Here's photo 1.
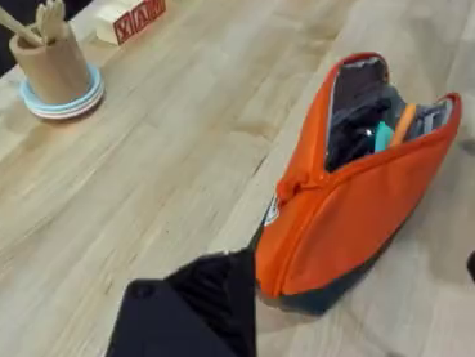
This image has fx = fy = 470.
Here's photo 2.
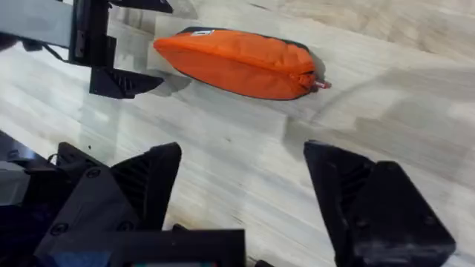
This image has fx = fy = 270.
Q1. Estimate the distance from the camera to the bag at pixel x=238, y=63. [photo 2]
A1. Approx. 33.7 cm.

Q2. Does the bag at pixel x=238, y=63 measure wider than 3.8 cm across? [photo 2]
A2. Yep.

